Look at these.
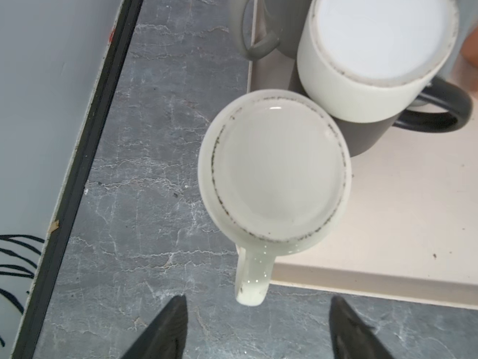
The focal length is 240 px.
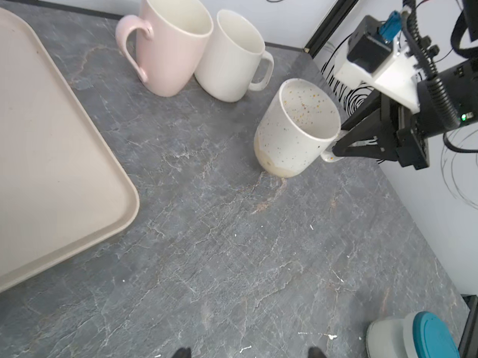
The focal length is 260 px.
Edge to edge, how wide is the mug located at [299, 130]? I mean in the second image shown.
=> 9 centimeters
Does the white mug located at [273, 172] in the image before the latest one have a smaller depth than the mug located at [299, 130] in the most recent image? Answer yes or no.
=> Yes
